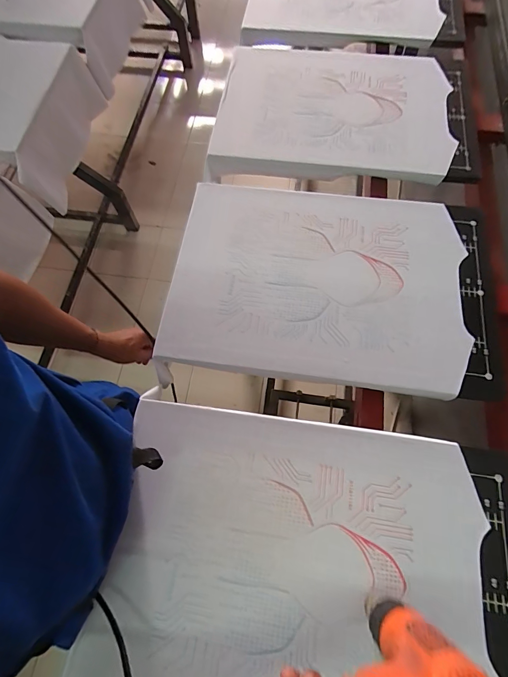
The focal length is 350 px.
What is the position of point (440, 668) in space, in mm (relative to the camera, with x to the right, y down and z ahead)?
(157, 280, 293)

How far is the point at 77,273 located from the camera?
1747 mm

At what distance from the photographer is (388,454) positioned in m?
0.54

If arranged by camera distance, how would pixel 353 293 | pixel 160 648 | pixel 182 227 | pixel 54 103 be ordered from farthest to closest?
pixel 182 227, pixel 54 103, pixel 353 293, pixel 160 648

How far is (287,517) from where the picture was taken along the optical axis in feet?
1.67

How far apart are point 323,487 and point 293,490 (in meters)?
0.05

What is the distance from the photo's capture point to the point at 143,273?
179.6 cm

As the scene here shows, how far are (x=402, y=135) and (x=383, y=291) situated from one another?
434 mm

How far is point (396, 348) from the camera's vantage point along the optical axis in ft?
1.92

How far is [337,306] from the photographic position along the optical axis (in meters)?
0.64

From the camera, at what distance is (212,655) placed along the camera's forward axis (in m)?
0.45

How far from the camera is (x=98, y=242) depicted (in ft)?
6.14

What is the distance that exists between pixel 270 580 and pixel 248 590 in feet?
0.11

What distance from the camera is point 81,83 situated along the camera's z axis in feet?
3.50

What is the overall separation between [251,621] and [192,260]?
591 millimetres

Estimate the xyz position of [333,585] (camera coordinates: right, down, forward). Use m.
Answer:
(0.109, 0.340, 0.477)

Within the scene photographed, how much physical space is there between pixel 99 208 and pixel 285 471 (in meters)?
1.88

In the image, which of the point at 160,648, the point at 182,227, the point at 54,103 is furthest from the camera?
the point at 182,227

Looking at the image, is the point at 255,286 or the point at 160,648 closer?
the point at 160,648

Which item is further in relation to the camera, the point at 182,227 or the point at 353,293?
the point at 182,227

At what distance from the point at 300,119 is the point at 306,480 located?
0.82 m

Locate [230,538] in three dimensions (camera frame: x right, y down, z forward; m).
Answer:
(-0.034, 0.287, 0.498)

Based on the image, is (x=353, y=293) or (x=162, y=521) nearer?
(x=162, y=521)
